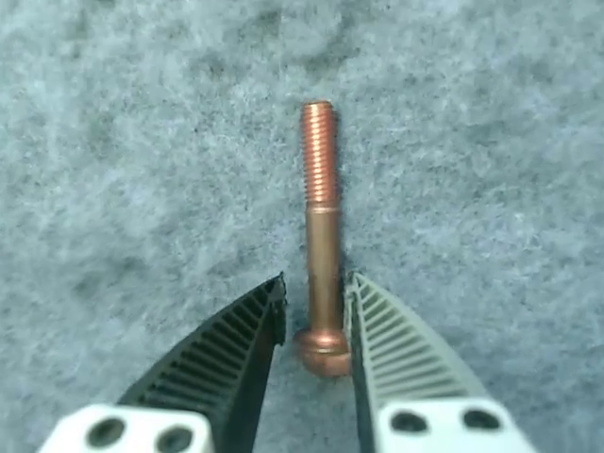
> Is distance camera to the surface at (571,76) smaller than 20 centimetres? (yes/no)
Yes
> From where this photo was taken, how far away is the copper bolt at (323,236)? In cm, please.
Approx. 11.8 centimetres
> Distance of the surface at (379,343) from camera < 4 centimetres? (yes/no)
No
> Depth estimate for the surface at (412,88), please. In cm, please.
Approx. 12.0 centimetres
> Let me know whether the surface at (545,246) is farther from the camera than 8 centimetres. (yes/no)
Yes
